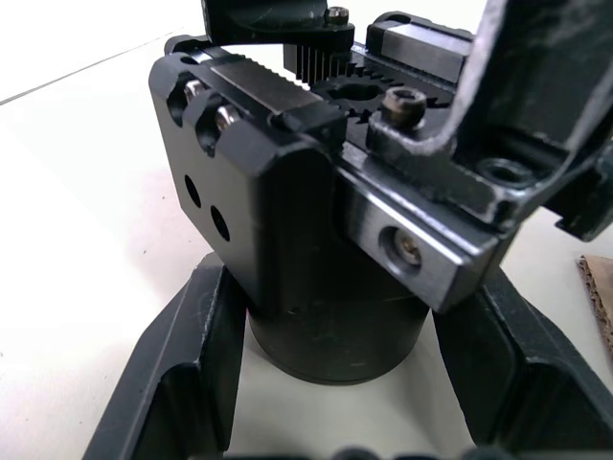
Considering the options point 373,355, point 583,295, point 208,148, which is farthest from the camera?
point 583,295

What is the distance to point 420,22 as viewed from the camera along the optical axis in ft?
0.23

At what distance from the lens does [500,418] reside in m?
0.06

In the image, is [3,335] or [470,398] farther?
[3,335]

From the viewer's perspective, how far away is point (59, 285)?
10.7 cm

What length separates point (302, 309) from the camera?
0.226ft

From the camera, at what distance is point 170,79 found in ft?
0.21

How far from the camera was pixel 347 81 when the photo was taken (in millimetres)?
67

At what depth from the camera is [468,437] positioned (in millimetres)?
83

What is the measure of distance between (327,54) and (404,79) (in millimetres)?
17

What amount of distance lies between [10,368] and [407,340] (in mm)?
94

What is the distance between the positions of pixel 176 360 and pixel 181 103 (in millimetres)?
43

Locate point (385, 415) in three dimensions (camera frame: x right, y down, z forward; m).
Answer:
(0.018, 0.043, 0.086)

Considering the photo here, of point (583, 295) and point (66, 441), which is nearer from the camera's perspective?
point (66, 441)

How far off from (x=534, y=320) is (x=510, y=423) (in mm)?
18

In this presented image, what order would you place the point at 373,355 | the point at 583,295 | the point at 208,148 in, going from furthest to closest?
the point at 583,295 → the point at 373,355 → the point at 208,148

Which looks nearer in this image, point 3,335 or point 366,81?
point 366,81

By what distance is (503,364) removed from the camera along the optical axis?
0.202 feet

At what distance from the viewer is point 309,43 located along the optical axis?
74mm

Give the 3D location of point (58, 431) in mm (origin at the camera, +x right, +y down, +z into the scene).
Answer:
(-54, 44, 81)

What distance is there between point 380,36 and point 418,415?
81mm

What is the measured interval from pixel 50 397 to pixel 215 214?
0.06 metres

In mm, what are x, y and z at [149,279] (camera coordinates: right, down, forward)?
(-46, 15, 108)
